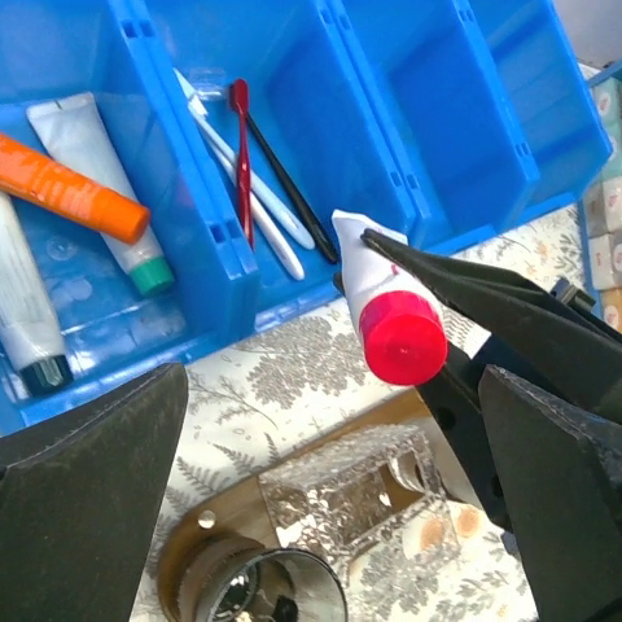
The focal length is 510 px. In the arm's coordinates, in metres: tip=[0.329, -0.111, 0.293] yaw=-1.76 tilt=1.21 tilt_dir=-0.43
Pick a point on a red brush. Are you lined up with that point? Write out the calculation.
Red brush: at (240, 97)
Spot straight below the gripper: (144, 421)
Gap right in the picture ≈ 0.040 m
Gap up in the picture ≈ 0.263 m
Picture right, in the arm's axes = (cos(yaw), sin(yaw)) = (cos(-1.76), sin(-1.76)) = (-0.188, -0.982)
Picture up, in the arm's axes = (-sin(yaw), cos(yaw)) = (0.982, -0.188)
Move = gap right × picture right + gap up × picture up = 0.040 × (-0.188, -0.982) + 0.263 × (0.982, -0.188) = (0.251, -0.089) m
New position = tip + move = (0.329, -0.111) + (0.251, -0.089) = (0.580, -0.200) m
Distance to move = √(0.251² + (-0.089)²) = 0.266 m
Lined up (within 0.02 m)? 0.266 ≥ 0.02, so no
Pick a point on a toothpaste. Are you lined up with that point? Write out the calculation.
Toothpaste: at (395, 314)
Spot straight below the gripper: (144, 421)
Gap right in the picture ≈ 0.016 m
Gap up in the picture ≈ 0.019 m
Picture right, in the arm's axes = (cos(yaw), sin(yaw)) = (cos(-1.76), sin(-1.76)) = (-0.188, -0.982)
Picture up, in the arm's axes = (-sin(yaw), cos(yaw)) = (0.982, -0.188)
Move = gap right × picture right + gap up × picture up = 0.016 × (-0.188, -0.982) + 0.019 × (0.982, -0.188) = (0.016, -0.019) m
New position = tip + move = (0.329, -0.111) + (0.016, -0.019) = (0.345, -0.130) m
Distance to move = √(0.016² + (-0.019)²) = 0.025 m
Lined up (within 0.02 m)? 0.025 ≥ 0.02, so no
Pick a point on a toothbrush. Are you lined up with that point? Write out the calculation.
Toothbrush: at (268, 200)
Spot straight below the gripper: (144, 421)
Gap right in the picture ≈ 0.079 m
Gap up in the picture ≈ 0.189 m
Picture right, in the arm's axes = (cos(yaw), sin(yaw)) = (cos(-1.76), sin(-1.76)) = (-0.188, -0.982)
Picture up, in the arm's axes = (-sin(yaw), cos(yaw)) = (0.982, -0.188)
Move = gap right × picture right + gap up × picture up = 0.079 × (-0.188, -0.982) + 0.189 × (0.982, -0.188) = (0.171, -0.113) m
New position = tip + move = (0.329, -0.111) + (0.171, -0.113) = (0.500, -0.224) m
Distance to move = √(0.171² + (-0.113)²) = 0.205 m
Lined up (within 0.02 m)? 0.205 ≥ 0.02, so no
